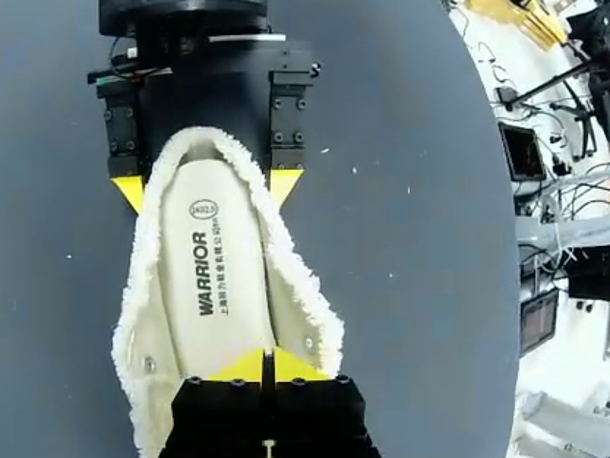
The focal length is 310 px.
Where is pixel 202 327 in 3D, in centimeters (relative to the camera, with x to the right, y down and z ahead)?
(-5.9, 5.7, 16.6)

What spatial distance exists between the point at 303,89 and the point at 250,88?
0.075 meters

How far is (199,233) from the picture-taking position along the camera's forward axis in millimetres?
172

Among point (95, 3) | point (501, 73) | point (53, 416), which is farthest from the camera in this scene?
point (501, 73)

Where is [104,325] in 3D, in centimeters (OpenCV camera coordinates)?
(-13.8, 6.7, 17.4)

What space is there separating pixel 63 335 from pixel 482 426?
1.334 feet

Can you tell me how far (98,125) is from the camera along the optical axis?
0.186 meters

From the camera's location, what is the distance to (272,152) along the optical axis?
172 mm

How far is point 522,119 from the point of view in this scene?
138.1 centimetres

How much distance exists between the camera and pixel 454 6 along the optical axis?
134.9cm

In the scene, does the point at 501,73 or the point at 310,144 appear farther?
the point at 501,73

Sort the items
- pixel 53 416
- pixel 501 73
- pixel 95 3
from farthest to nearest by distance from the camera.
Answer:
1. pixel 501 73
2. pixel 95 3
3. pixel 53 416

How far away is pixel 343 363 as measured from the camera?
0.213m

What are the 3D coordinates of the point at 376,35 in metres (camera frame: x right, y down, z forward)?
(0.074, -0.186, 0.252)

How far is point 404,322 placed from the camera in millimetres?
229

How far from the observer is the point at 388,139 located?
240 mm

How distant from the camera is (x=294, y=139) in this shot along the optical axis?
0.570ft

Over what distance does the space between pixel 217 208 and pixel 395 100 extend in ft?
0.594

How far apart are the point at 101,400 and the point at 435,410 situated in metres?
0.282

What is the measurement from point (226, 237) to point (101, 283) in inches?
3.88

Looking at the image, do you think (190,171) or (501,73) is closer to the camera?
(190,171)

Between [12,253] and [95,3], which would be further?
[95,3]

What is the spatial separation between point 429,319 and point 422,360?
0.116 feet
